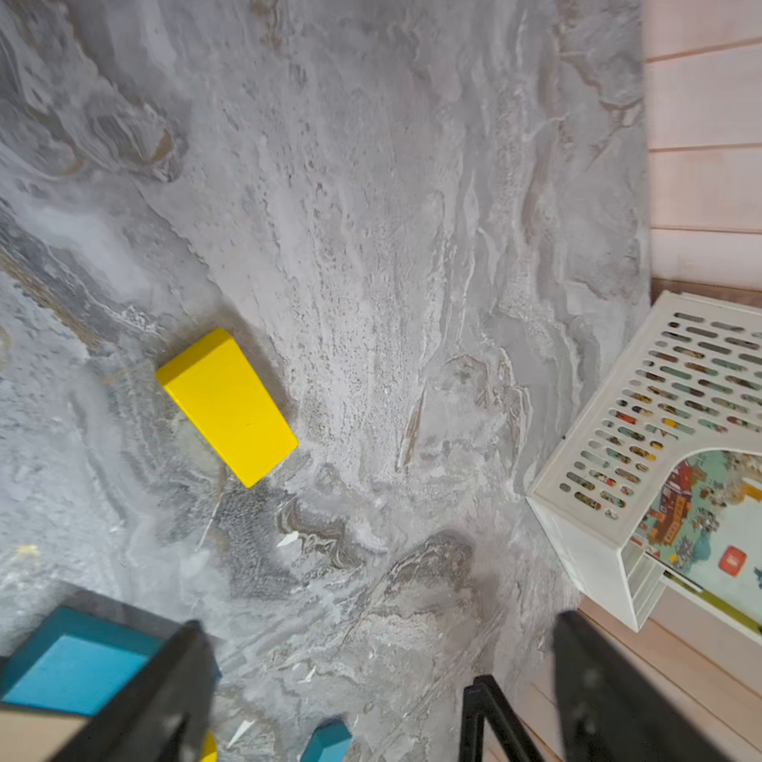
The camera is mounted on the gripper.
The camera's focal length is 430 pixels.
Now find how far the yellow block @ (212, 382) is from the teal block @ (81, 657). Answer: 0.116 metres
